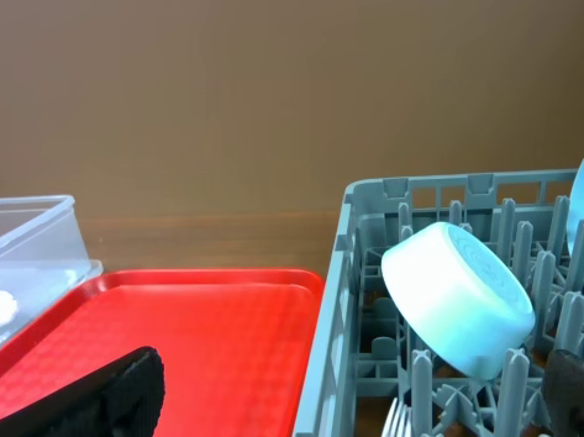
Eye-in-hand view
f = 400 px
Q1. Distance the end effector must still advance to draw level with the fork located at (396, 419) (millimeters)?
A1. 104

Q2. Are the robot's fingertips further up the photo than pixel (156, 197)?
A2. no

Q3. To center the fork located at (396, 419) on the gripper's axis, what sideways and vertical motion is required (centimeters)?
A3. right 2.7, down 14.5

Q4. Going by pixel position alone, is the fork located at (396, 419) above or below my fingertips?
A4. below

